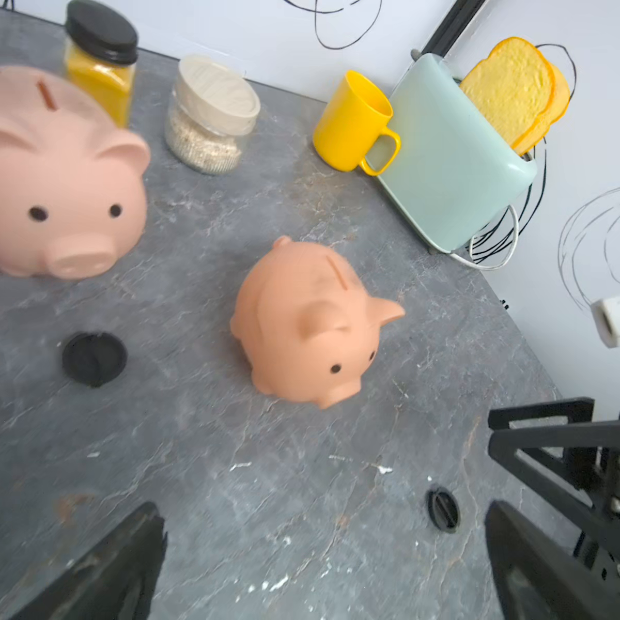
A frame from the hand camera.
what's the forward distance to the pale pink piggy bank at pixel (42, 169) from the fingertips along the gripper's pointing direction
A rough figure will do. 5 in
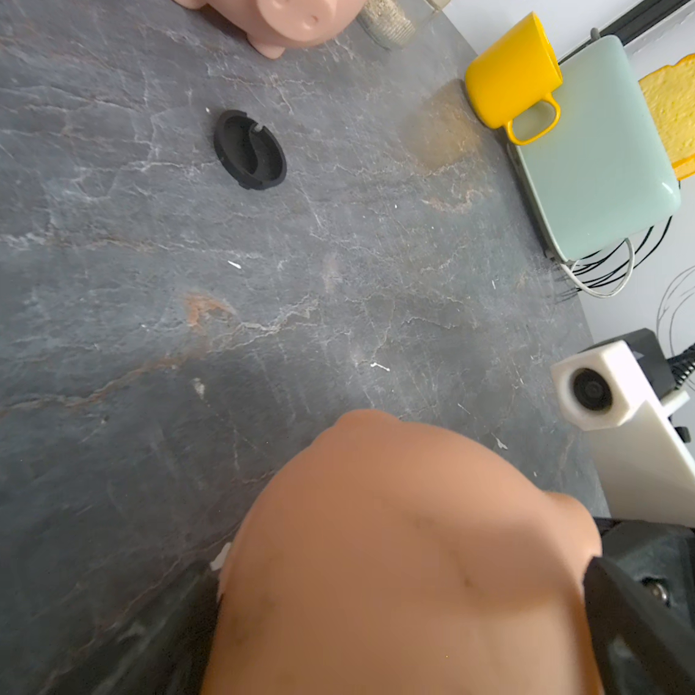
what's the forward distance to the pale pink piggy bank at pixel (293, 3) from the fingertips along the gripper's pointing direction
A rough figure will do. 6 in
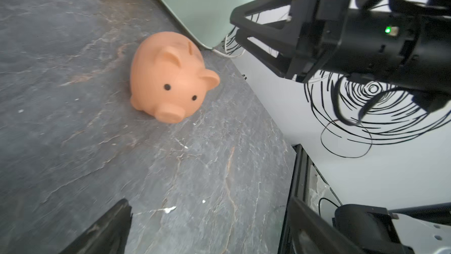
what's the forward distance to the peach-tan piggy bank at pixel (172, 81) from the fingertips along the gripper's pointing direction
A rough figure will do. 5 in
